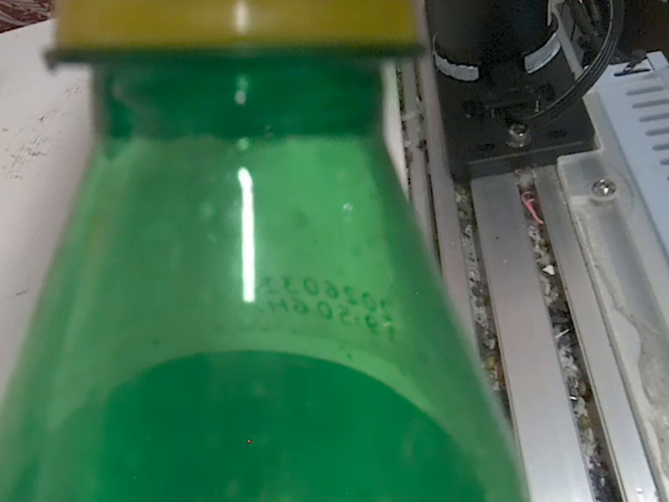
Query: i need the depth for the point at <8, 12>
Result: 71.9 cm
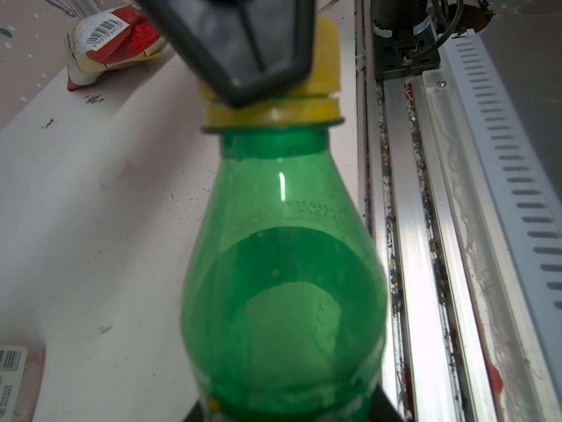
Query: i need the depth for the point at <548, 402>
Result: 12.1 cm
